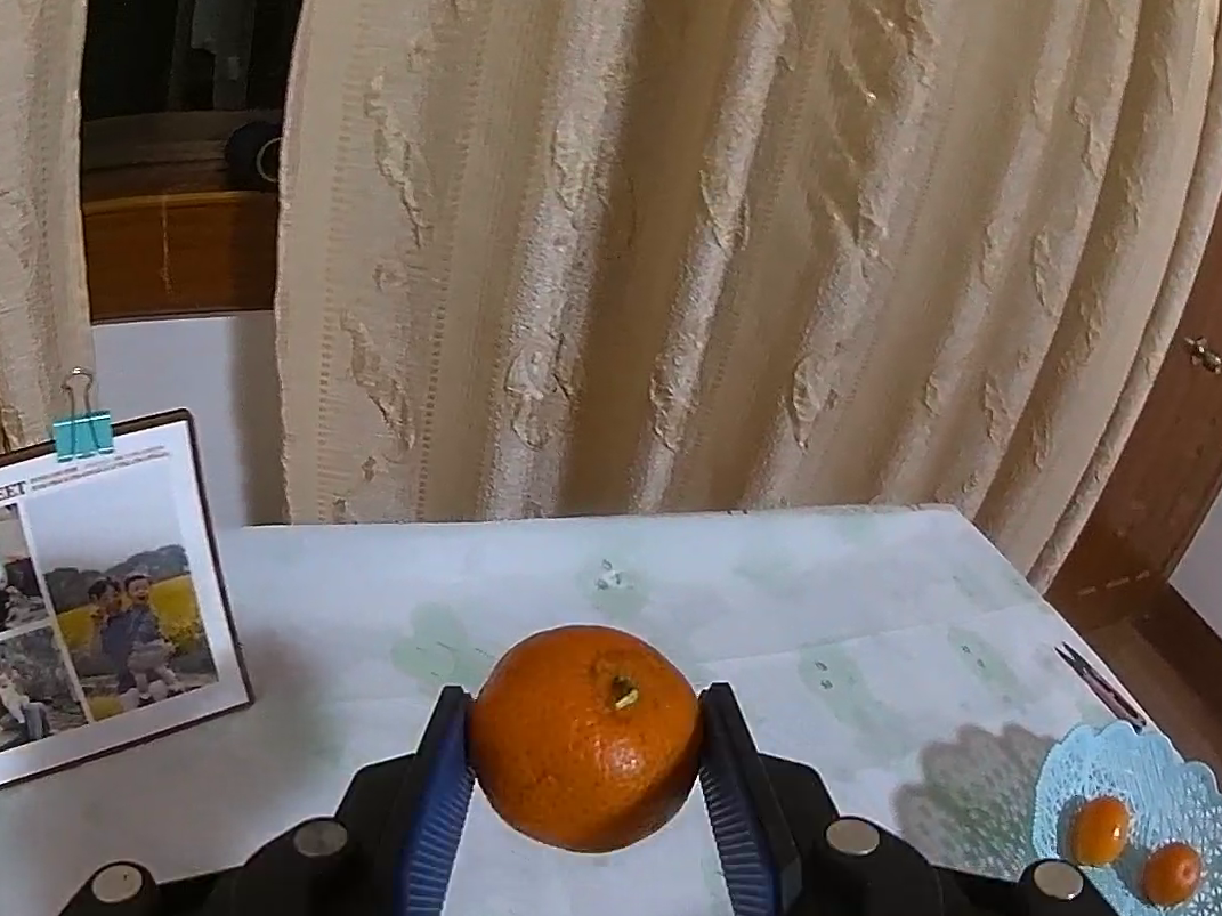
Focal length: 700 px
For the larger orange, the width is 4 centimetres.
